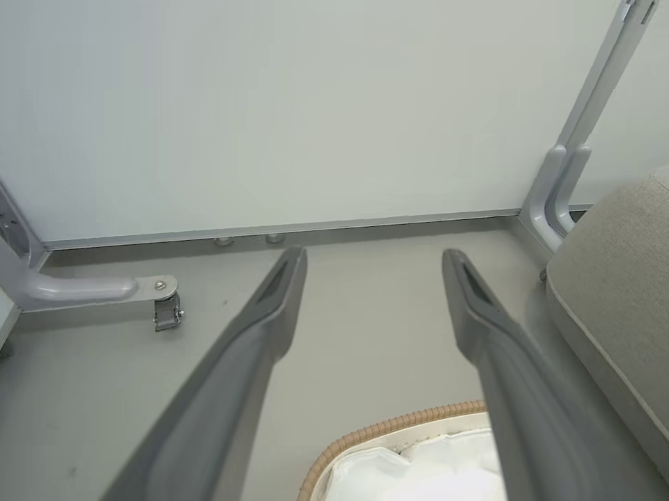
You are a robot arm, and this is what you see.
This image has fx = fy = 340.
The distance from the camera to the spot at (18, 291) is 474mm.
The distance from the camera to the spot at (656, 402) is 364mm.
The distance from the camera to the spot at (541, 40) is 485mm.
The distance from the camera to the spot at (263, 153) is 546mm.
